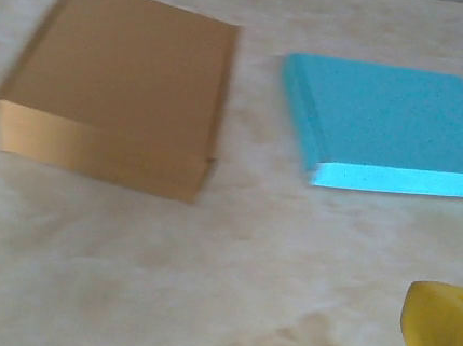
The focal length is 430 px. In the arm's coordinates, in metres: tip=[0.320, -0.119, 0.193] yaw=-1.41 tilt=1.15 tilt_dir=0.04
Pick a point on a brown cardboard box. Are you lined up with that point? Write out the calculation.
Brown cardboard box: at (120, 84)
Where the gripper would land if lowered straight down: below the image
Gap right in the image: about -0.021 m
Gap up in the image: about 0.192 m
Image right, in the arm's axes = (cos(yaw), sin(yaw)) = (cos(-1.41), sin(-1.41)) = (0.160, -0.987)
Image up, in the arm's axes = (-sin(yaw), cos(yaw)) = (0.987, 0.160)
Move = gap right * image right + gap up * image up = -0.021 * (0.160, -0.987) + 0.192 * (0.987, 0.160) = (0.186, 0.051) m
New position = tip + move = (0.320, -0.119) + (0.186, 0.051) = (0.506, -0.068) m
Distance to move = sqrt(0.186^2 + 0.051^2) = 0.193 m
Lined up (within 0.02 m)? 0.193 >= 0.02, so no
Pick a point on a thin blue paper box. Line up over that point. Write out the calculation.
Thin blue paper box: at (395, 122)
Where the gripper would land if lowered straight down: below the image
Gap right in the image: about 0.221 m
Gap up in the image: about 0.220 m
Image right, in the arm's axes = (cos(yaw), sin(yaw)) = (cos(-1.41), sin(-1.41)) = (0.160, -0.987)
Image up, in the arm's axes = (-sin(yaw), cos(yaw)) = (0.987, 0.160)
Move = gap right * image right + gap up * image up = 0.221 * (0.160, -0.987) + 0.220 * (0.987, 0.160) = (0.253, -0.183) m
New position = tip + move = (0.320, -0.119) + (0.253, -0.183) = (0.573, -0.302) m
Distance to move = sqrt(0.253^2 + (-0.183)^2) = 0.312 m
Lined up before moving (within 0.02 m)? 0.312 >= 0.02, so no
